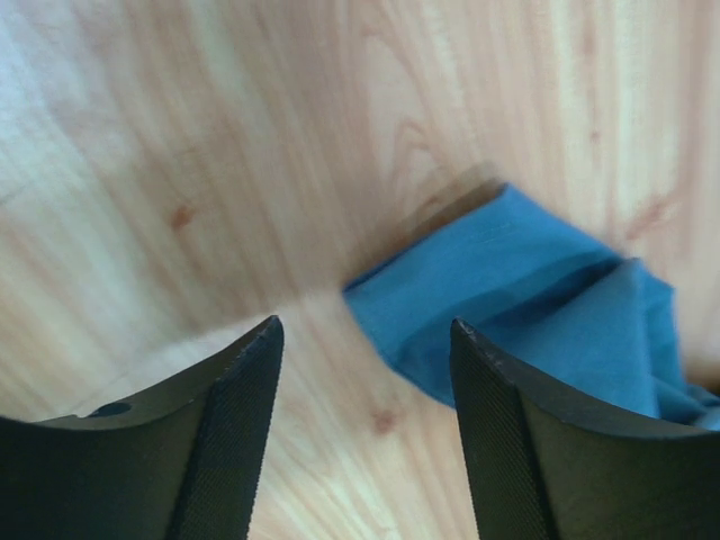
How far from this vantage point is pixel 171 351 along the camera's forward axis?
0.149 meters

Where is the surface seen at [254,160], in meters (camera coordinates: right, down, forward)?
(-0.035, -0.035, 0.135)

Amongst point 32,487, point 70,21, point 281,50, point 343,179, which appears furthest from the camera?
point 343,179

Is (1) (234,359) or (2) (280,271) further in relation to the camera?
(2) (280,271)

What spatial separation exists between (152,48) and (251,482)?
0.116 meters

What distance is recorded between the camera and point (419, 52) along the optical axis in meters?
0.141

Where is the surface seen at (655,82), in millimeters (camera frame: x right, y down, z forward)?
(124, -82, 187)

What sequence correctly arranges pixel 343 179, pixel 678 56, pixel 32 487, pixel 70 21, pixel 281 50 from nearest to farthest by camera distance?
pixel 32 487 → pixel 70 21 → pixel 281 50 → pixel 343 179 → pixel 678 56

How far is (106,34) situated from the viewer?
0.354 ft

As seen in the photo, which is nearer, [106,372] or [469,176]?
[106,372]

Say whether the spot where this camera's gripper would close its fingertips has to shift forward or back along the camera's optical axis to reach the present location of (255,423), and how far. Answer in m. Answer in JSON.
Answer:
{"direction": "back", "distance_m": 0.031}

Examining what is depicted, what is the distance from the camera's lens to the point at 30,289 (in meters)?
0.124

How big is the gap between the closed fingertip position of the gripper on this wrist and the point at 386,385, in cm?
5.7

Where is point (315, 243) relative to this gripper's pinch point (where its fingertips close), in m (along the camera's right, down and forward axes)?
(-0.017, -0.031, 0.005)

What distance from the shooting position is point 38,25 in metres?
0.102

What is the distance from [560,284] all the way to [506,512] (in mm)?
137

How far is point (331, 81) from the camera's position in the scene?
134mm

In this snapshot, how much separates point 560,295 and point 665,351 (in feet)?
0.287

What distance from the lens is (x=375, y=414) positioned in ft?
0.660

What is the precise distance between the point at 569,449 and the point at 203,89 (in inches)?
4.82

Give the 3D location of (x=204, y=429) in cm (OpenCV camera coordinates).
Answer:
(-3.1, 2.9, 8.2)

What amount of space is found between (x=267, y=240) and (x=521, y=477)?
10.3 cm

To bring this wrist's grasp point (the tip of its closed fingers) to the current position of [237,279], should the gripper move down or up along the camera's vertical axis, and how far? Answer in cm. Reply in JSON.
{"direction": "up", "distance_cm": 1.8}

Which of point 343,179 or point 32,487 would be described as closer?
point 32,487

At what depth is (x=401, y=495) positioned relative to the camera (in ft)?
0.771

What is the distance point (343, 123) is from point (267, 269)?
5.5 centimetres

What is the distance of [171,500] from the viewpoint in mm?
68
